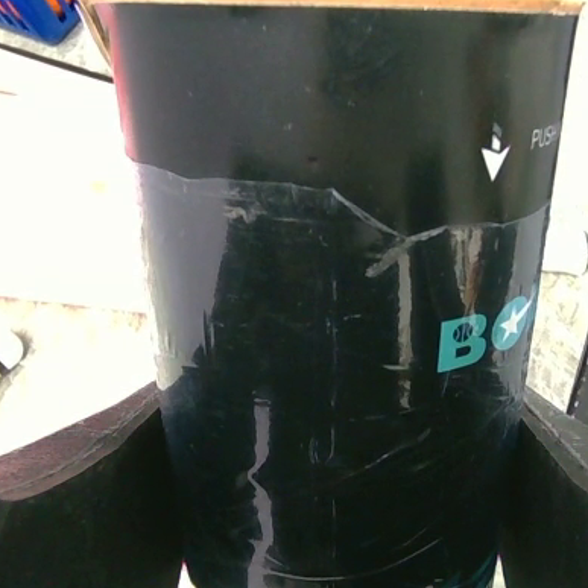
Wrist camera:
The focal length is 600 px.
Work out how far the gripper fingertips are from the black tube near [342, 260]. Use mm. Just the number. 82
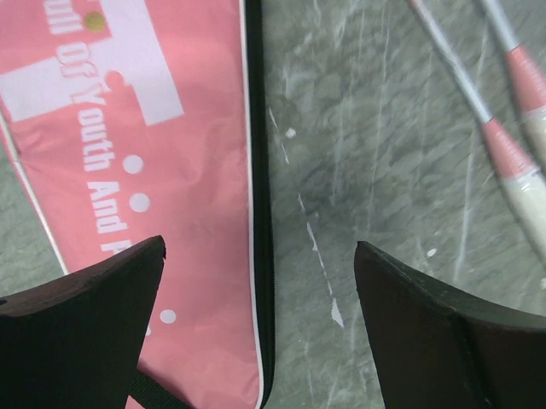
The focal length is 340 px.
Work out how far the gripper fingertips are from the pink cover near [124, 98]. Use mm. Just the number. 130
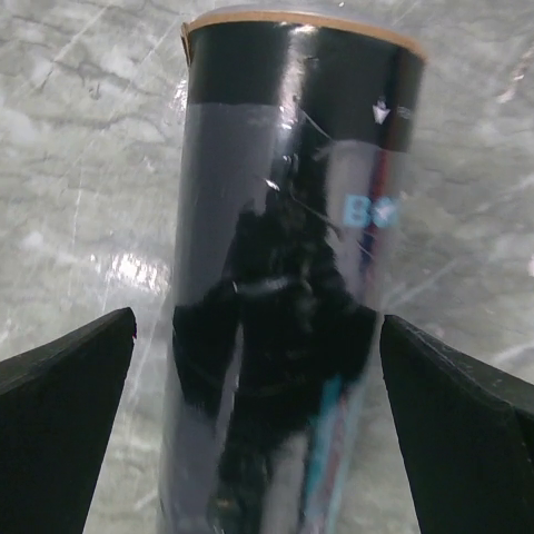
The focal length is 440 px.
Work out how far the gripper fingertips are from the slim black tube near [303, 97]. Use mm. Just the number. 77
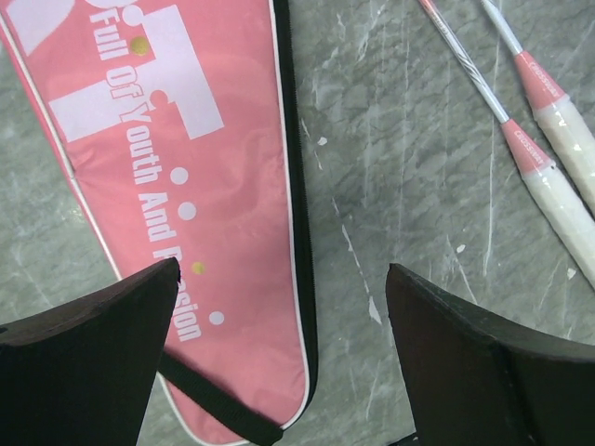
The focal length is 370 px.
Work out how far the gripper fingertips are from the pink cover near [155, 97]. Use mm. Just the number. 160
